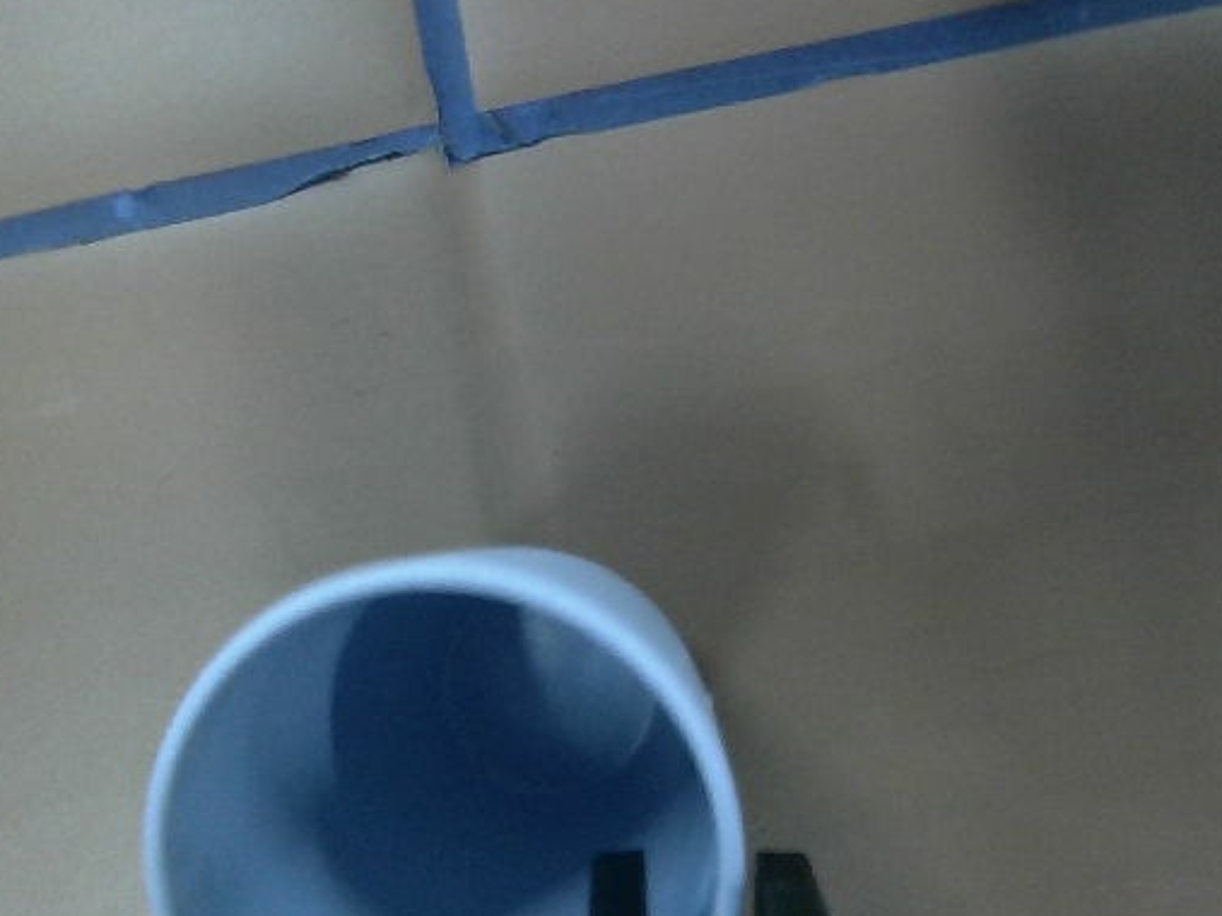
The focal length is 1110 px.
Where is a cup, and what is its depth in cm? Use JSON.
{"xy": [396, 774], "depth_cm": 19.9}
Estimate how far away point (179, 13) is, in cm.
25.3
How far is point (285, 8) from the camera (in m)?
0.252
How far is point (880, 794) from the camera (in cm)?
24.6
